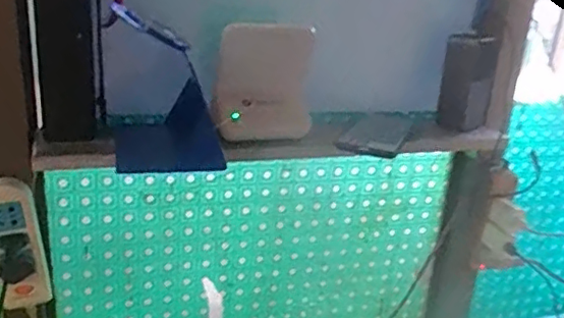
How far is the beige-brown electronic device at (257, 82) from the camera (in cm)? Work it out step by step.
Edges: (263, 23), (263, 140)
Physical size: about 14.4 cm
Size in pixels = 140 - 23 = 117 px
Focal length: about 600 px
Distance = focal length * physical size / size in pixels = 600 * 14.4 / 117 = 73.8 cm
